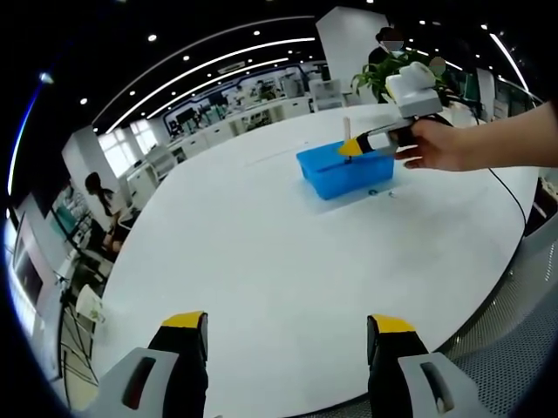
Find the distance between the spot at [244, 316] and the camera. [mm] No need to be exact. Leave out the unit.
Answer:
190
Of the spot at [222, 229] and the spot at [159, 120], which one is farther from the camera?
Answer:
spot at [159, 120]
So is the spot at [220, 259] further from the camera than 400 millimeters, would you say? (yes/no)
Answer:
no
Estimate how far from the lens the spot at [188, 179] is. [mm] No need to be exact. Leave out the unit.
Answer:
615
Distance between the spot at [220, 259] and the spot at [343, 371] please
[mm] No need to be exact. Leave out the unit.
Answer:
225
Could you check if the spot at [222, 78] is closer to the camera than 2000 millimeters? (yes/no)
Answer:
no
